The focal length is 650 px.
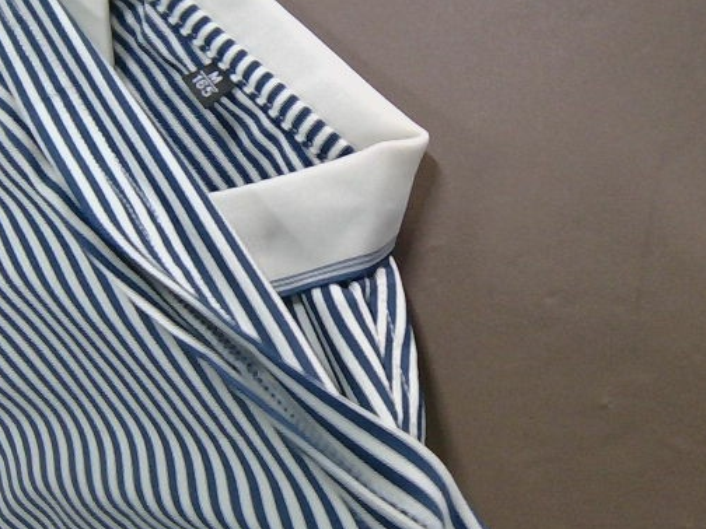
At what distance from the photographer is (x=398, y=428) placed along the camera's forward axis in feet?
0.748

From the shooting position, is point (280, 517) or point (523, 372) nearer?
point (523, 372)

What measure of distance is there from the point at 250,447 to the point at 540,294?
4.51 inches

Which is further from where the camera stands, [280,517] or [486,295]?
[280,517]

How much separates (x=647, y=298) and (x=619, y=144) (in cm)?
4.9

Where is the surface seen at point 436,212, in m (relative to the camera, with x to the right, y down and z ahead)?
(0.028, -0.018, 0.217)

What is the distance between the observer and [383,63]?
226 mm

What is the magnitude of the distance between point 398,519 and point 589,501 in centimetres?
6.3

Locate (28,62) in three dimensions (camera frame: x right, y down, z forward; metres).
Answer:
(-0.118, -0.074, 0.242)

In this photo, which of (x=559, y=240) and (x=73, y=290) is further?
(x=73, y=290)

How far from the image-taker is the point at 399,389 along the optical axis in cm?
24.4

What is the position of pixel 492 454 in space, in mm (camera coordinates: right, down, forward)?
(45, 62, 208)

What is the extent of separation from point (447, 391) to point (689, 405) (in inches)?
2.91

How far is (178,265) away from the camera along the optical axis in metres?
0.213

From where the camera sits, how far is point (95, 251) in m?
0.225

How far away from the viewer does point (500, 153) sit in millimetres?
212

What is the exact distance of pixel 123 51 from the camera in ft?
0.824

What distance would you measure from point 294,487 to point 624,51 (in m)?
0.187

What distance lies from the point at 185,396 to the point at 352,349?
0.195 feet

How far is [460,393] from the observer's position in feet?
0.696

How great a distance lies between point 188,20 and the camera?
24.3 cm
